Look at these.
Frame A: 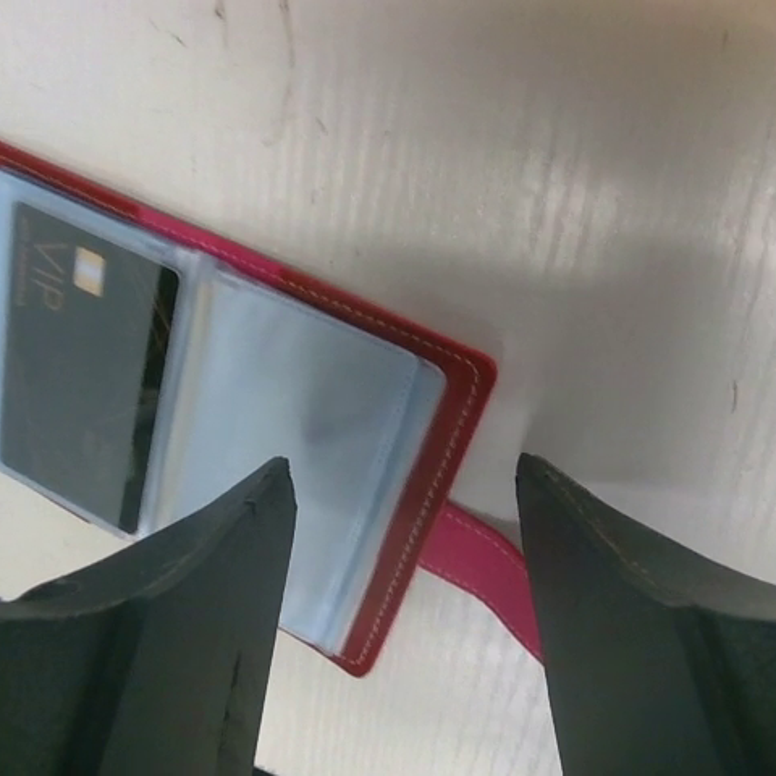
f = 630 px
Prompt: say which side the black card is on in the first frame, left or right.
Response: left

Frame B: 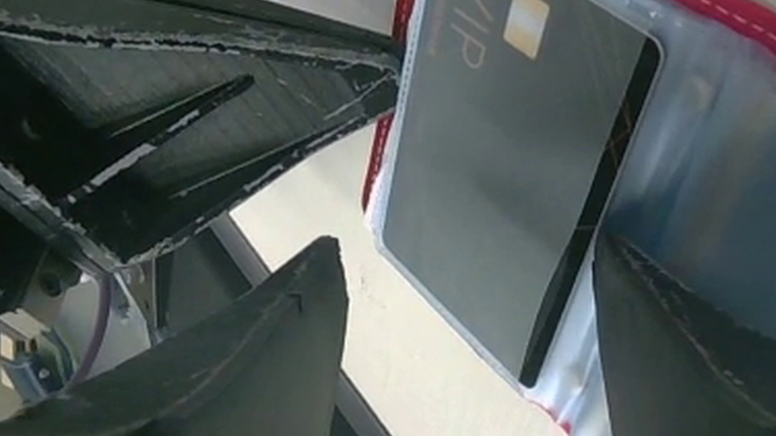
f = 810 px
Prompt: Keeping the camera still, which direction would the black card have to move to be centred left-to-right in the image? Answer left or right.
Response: left

